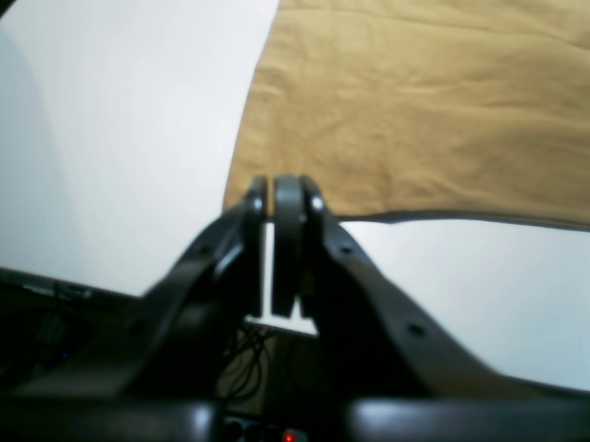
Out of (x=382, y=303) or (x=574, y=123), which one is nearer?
(x=382, y=303)

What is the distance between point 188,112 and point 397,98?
15.1cm

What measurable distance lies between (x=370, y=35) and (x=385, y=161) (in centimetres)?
12.3

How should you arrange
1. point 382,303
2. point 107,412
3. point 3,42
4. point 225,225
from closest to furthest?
1. point 107,412
2. point 382,303
3. point 225,225
4. point 3,42

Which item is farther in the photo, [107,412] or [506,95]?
[506,95]

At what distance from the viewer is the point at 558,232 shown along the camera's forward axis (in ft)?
0.67

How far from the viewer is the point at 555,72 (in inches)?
10.30

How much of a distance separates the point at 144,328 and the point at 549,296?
21.1 centimetres

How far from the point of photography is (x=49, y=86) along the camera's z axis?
24.9 cm

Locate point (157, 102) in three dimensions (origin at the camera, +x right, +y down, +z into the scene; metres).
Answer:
(-0.102, -0.087, 0.242)

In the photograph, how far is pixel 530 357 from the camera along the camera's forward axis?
174 mm

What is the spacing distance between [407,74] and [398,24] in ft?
0.19

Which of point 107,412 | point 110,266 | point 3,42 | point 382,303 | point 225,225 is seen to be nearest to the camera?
point 107,412

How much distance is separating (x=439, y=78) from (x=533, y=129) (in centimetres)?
7.3

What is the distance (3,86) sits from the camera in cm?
25.0

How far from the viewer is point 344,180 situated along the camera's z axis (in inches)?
8.43

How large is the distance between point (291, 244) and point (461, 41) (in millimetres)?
266

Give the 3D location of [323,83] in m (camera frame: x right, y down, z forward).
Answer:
(0.021, -0.102, 0.248)

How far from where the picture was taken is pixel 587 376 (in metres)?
0.17

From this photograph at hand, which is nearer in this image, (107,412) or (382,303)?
(107,412)

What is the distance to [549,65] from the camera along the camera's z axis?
0.27 metres

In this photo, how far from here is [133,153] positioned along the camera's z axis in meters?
0.22

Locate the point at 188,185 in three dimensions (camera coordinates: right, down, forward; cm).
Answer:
(-6.8, -2.3, 21.1)
